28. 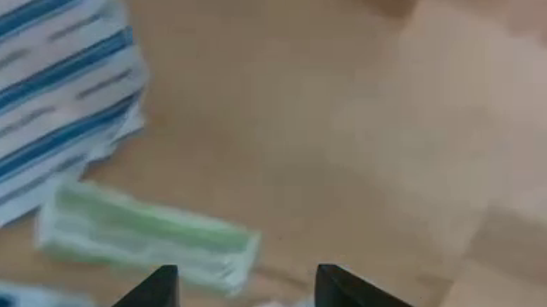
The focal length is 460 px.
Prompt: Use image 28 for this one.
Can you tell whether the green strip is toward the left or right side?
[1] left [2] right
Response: [1] left

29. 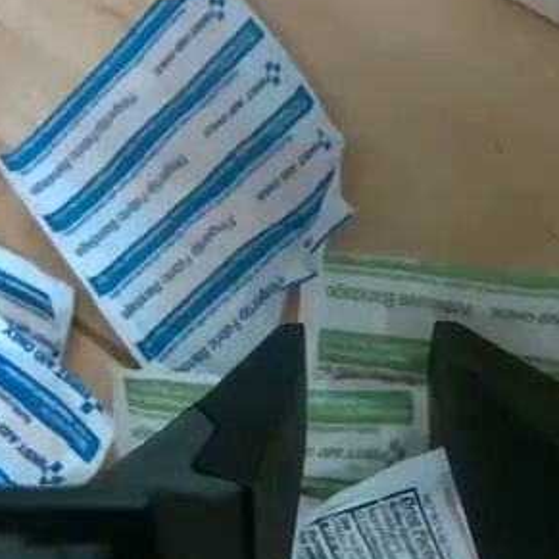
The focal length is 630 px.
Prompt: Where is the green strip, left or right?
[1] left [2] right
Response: [2] right

